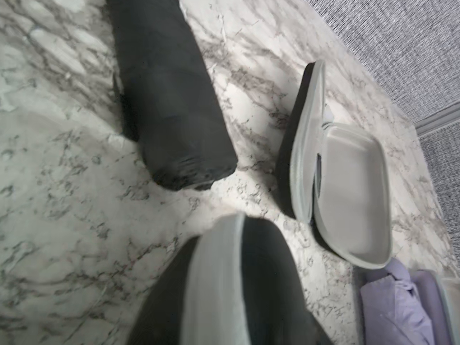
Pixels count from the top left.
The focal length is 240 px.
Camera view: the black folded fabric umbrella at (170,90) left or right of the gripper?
left
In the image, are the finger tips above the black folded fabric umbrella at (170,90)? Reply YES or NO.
NO
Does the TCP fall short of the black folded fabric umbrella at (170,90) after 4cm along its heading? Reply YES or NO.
YES
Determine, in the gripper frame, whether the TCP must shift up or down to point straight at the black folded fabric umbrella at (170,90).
up
